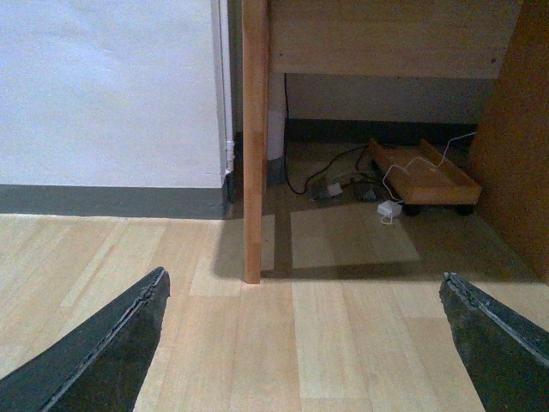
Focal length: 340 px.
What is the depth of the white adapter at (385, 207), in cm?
108.2
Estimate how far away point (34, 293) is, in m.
0.782
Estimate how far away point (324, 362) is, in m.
0.648
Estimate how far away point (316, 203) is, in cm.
115.7
